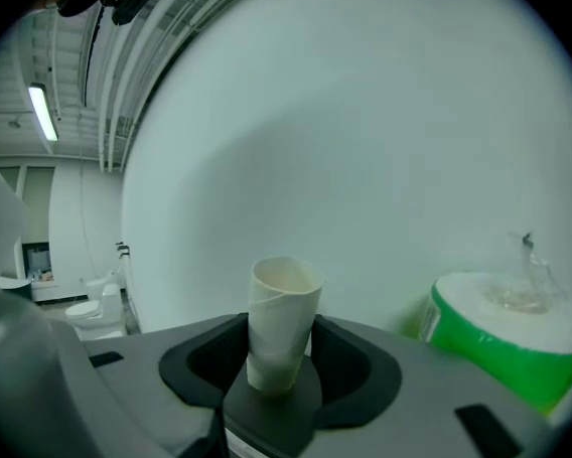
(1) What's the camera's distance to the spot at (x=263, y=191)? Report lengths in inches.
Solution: Its depth is about 5.9 in.
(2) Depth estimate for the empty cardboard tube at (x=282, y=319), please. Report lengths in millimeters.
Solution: Maybe 79 mm.
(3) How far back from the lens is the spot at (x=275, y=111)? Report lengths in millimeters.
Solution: The spot at (x=275, y=111) sits about 141 mm away.
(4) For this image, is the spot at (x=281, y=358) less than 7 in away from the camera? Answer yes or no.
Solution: yes
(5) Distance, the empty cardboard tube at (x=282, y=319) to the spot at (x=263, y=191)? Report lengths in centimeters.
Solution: Just about 11.7 cm.
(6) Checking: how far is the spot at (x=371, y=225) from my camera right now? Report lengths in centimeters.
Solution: Estimated at 10.2 cm.
